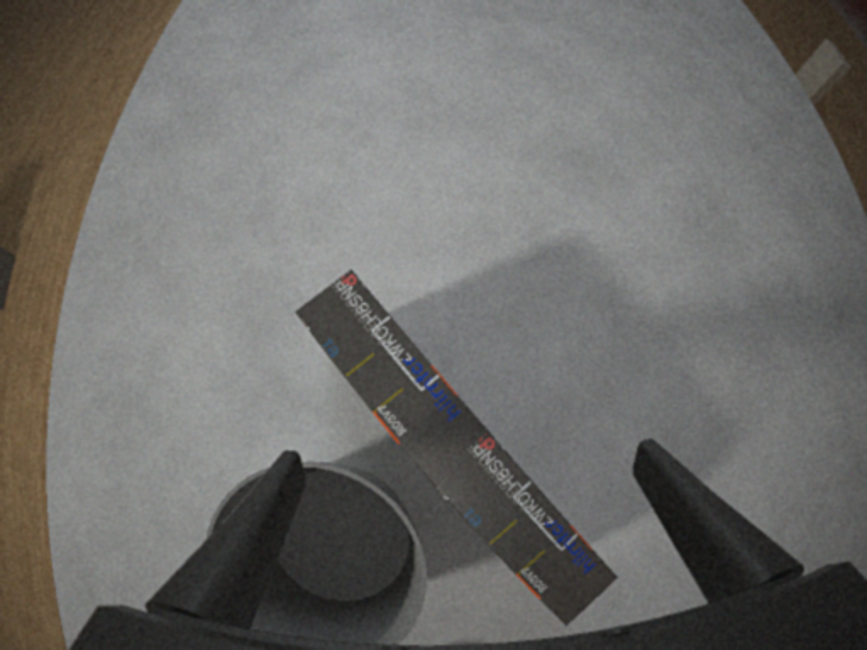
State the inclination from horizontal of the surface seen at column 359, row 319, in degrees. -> 0
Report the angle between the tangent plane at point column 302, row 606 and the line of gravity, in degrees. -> 4
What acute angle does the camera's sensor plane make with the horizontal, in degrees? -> 16
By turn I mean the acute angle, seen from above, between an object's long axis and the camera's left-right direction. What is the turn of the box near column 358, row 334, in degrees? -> 50
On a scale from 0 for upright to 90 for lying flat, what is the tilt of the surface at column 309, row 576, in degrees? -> 90
